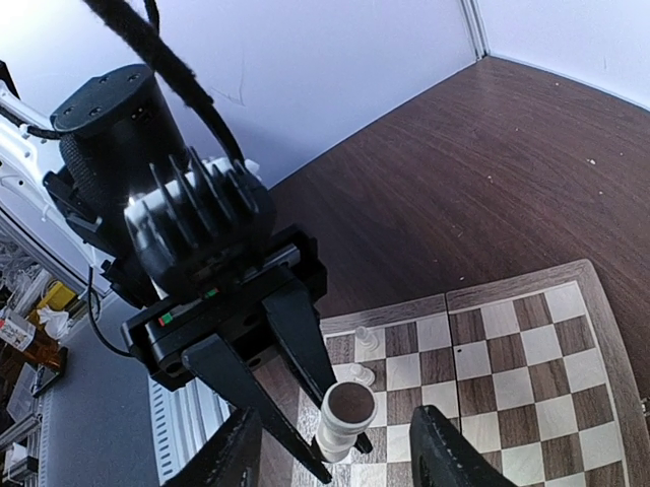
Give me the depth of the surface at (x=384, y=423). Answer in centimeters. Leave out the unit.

24.7

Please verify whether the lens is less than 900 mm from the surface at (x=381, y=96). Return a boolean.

true

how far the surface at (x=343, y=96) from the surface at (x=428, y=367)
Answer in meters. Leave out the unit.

0.524

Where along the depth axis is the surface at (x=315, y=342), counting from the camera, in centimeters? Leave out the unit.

13.6

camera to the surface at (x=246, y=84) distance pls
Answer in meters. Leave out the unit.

0.541

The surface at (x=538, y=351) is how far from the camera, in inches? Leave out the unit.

8.9

